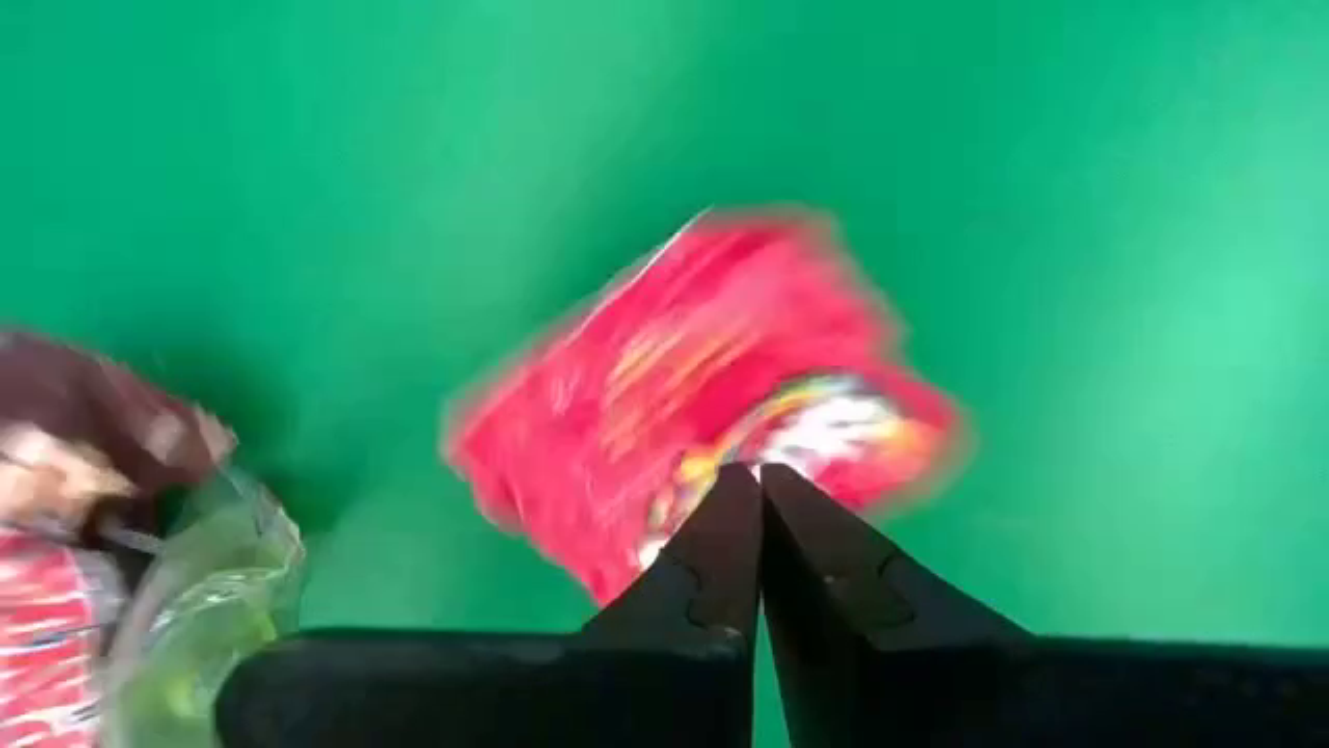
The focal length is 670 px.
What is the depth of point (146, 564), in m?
0.106
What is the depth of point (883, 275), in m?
0.136
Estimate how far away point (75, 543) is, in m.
0.100
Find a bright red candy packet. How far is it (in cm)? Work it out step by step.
Position in the image: (721, 366)
Edges: (536, 545), (872, 302)
Span in pixels = √((872 - 536)² + (545 - 302)²) = 415 px
Actual span ≈ 8.3 cm
Distance from the camera = focal length · actual span / span in pixels = 670 · 8.3 / 415 = 13.4 cm
